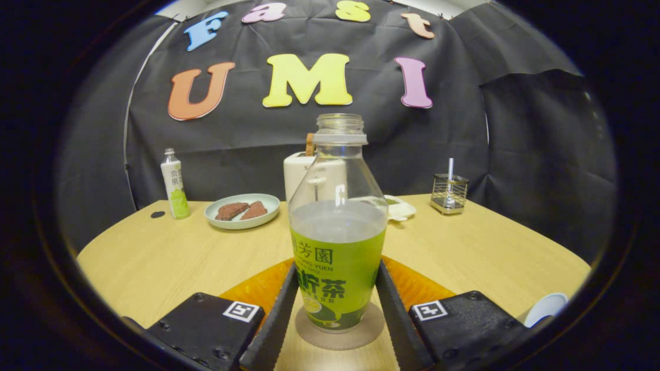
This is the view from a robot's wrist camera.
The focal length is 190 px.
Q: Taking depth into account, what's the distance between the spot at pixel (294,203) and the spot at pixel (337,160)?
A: ~3.7cm
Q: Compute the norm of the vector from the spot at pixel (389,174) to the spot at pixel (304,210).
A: ~63.6cm
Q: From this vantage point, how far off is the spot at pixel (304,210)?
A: ~9.9cm
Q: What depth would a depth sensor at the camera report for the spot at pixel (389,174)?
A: ~68.6cm
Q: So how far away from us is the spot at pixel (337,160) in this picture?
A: ~10.2cm
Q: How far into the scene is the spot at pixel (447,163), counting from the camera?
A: ~70.1cm
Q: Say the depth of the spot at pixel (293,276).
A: ~11.5cm
